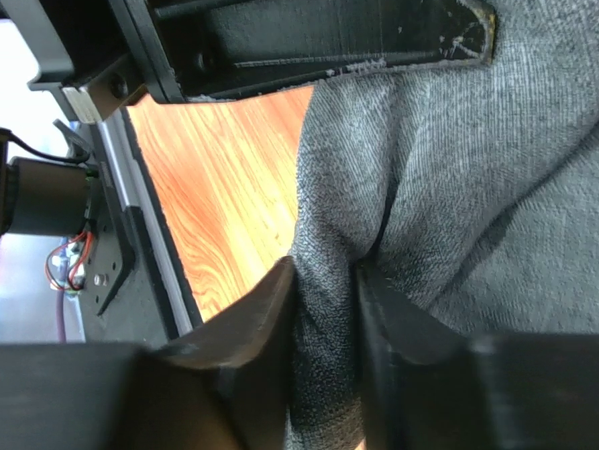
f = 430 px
[INFO] the point at (x=125, y=124) range from camera: 38.5 centimetres
[INFO] deeper of the point at (x=590, y=158) and the point at (x=109, y=328): the point at (x=109, y=328)
[INFO] measured distance the point at (x=125, y=124) to the point at (x=109, y=328): 17.3 centimetres
